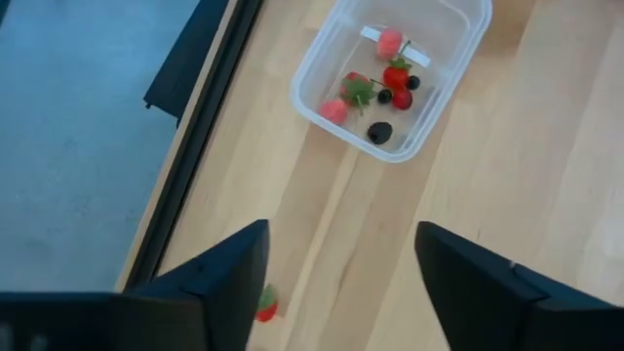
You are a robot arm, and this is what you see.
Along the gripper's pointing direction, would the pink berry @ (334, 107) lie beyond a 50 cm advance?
no
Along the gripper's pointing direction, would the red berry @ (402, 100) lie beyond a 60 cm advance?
no
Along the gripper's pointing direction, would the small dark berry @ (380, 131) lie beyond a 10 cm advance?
yes
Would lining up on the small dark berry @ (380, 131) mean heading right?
yes
